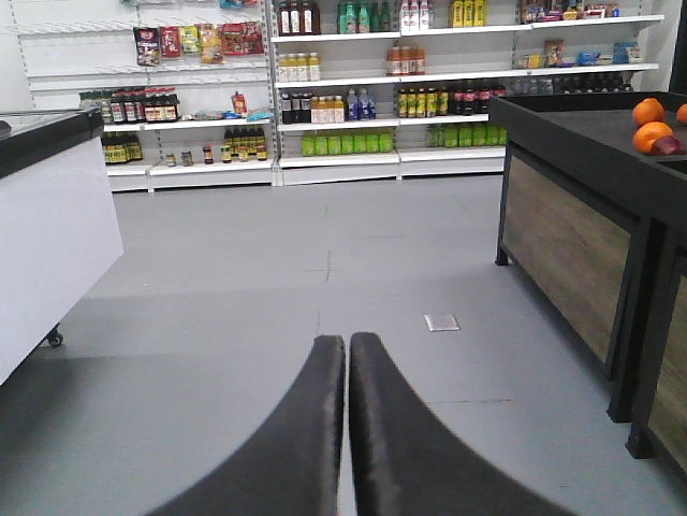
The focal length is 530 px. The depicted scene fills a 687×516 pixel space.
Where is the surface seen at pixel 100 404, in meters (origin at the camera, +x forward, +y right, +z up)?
(1.633, -0.733, -0.503)

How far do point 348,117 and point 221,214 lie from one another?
1.220 metres

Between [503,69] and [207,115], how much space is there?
88.18 inches

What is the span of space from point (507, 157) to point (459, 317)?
0.732m

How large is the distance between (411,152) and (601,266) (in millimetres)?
2662

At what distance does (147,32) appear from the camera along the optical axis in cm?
382.1

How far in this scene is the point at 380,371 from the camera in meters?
0.098

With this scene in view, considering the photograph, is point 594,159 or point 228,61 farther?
point 228,61

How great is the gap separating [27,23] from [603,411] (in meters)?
4.277

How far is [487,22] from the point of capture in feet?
12.658

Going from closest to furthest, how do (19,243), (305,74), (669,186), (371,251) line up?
1. (669,186)
2. (19,243)
3. (371,251)
4. (305,74)

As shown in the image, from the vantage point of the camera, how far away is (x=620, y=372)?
4.574 ft

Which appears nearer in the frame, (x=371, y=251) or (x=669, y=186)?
(x=669, y=186)

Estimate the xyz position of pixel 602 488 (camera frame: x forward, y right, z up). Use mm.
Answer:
(1246, 612, -581)

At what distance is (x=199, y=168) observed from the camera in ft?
12.751

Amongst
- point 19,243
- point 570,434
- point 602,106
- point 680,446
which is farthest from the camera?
point 602,106

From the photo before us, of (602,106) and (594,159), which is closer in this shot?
(594,159)

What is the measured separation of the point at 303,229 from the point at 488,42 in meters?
2.130

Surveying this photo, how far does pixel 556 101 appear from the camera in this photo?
2166 millimetres

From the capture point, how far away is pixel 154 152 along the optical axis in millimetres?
4137

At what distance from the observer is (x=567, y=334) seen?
6.128 ft

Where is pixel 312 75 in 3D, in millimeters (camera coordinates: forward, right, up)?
(3735, -196, 1154)

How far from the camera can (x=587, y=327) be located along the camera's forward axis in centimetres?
158.7
